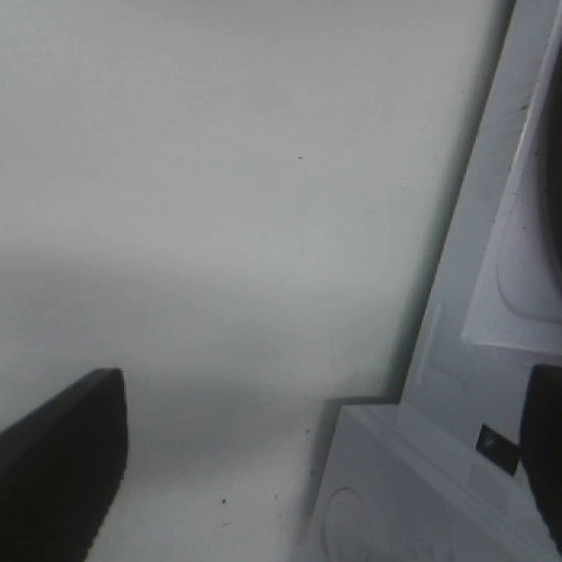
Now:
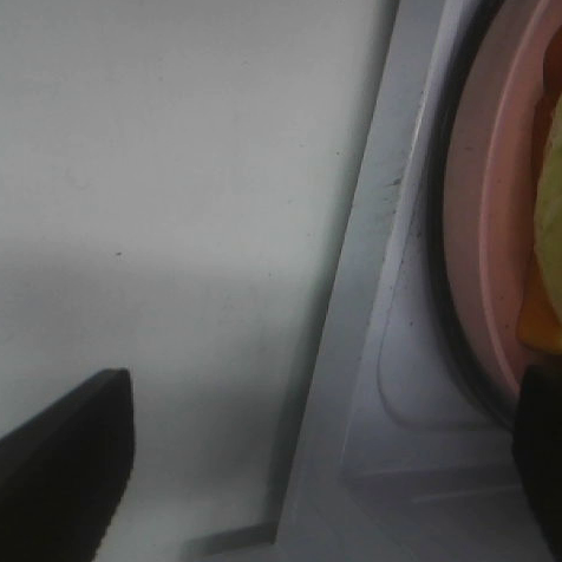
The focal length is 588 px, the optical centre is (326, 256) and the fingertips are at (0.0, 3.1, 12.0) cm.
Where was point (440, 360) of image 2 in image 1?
[545, 263]
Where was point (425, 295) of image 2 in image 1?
[537, 205]
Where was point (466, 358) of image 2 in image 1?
out of view
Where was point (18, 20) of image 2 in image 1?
out of view
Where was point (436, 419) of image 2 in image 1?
[539, 312]
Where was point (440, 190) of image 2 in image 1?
out of view
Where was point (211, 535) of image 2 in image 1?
[346, 397]
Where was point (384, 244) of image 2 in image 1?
[510, 157]
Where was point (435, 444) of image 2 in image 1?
[538, 331]
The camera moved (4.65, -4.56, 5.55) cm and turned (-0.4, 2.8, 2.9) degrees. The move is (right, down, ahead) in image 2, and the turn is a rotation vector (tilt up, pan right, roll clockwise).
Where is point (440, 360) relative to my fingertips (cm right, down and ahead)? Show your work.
In image 1: (545, 263)
Lens distortion: small
Corrected for the turn = (545, 263) rotated by (0.4, -2.8, -2.9) degrees = (513, 249)
Shift in y = 249 − 360 = -111 px
Pixels from centre = 249 − 256 = -7 px
Depth = (focal length × move down − pixels from centre × move ahead) / shift = (588 × (-4.56) − (-7) × 5.55) / (-111) = (-2681.28 − (-38.85)) / (-111) = -2642.43 / (-111) = 23.8 cm
Right of the camera = (x − centre x) × depth / focal length = (440 − 326) × 23.8 / 588 = 4.6 cm
Down from the camera = (y − centre y) × depth / focal length = (360 − 256) × 23.8 / 588 = 4.2 cm
Offset = (right, down, depth) − fingertips = (4.6, 4.2, 23.8) − (0.0, 3.1, 12.0) = (4.6, 1.1, 11.8) cm
Between the fingers? no
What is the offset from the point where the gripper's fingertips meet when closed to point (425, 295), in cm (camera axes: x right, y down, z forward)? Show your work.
In image 1: (537, 205)
Lens distortion: small
Corrected for the turn = (537, 205) rotated by (0.4, -2.8, -2.9) degrees = (502, 192)
Shift in y = 192 − 295 = -103 px
Pixels from centre = 192 − 256 = -64 px
Depth = (focal length × move down − pixels from centre × move ahead) / shift = (588 × (-4.56) − (-64) × 5.55) / (-103) = (-2681.28 − (-355.2)) / (-103) = -2326.08 / (-103) = 22.6 cm
Right of the camera = (x − centre x) × depth / focal length = (425 − 326) × 22.6 / 588 = 3.8 cm
Down from the camera = (y − centre y) × depth / focal length = (295 − 256) × 22.6 / 588 = 1.5 cm
Offset = (right, down, depth) − fingertips = (3.8, 1.5, 22.6) − (0.0, 3.1, 12.0) = (3.8, -1.6, 10.6) cm
Between the fingers? no
